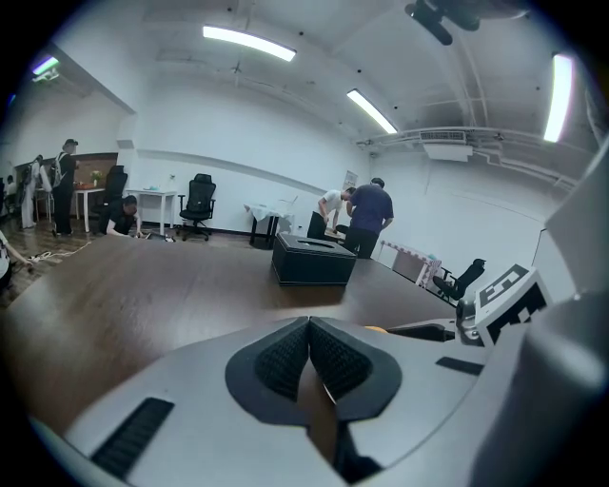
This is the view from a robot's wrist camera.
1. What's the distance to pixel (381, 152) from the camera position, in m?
Approx. 3.84 m.
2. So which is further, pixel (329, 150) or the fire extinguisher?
No fire extinguisher in this image.
